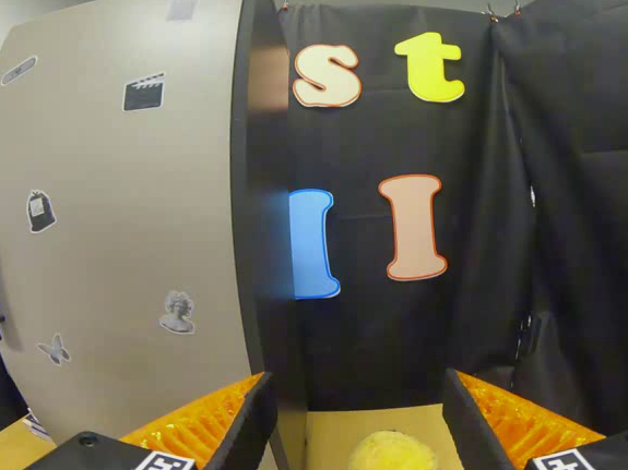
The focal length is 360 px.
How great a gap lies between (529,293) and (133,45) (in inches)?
39.34

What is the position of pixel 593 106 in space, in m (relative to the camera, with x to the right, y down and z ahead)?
(0.596, -0.325, 0.531)

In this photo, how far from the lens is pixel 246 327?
14.31 inches

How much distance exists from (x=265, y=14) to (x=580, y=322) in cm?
90.8

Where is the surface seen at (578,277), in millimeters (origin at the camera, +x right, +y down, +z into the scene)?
(583, 112, 612)

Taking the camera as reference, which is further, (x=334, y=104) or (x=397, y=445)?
(x=334, y=104)

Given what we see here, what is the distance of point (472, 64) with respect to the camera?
874mm

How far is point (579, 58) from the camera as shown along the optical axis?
53.8 cm

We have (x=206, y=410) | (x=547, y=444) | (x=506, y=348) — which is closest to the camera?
(x=547, y=444)

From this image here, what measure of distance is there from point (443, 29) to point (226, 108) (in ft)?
3.140

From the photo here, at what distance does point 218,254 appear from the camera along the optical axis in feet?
1.153

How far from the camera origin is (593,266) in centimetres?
56.7

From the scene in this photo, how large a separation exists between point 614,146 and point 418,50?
2.192 ft

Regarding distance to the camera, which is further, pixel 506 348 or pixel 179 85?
pixel 506 348

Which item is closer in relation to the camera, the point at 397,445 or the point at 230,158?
the point at 230,158

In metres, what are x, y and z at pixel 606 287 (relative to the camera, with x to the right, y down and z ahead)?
(0.594, 0.127, 0.526)

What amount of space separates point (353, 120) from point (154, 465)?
3.111ft

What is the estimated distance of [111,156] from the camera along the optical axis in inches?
12.21

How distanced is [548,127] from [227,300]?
83.6cm

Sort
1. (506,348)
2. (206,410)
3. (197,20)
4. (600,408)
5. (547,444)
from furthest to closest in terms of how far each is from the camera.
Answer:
(506,348), (600,408), (197,20), (206,410), (547,444)

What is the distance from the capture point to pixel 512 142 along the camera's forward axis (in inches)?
32.08

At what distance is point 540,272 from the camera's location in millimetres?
746

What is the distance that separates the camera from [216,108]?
33.9cm
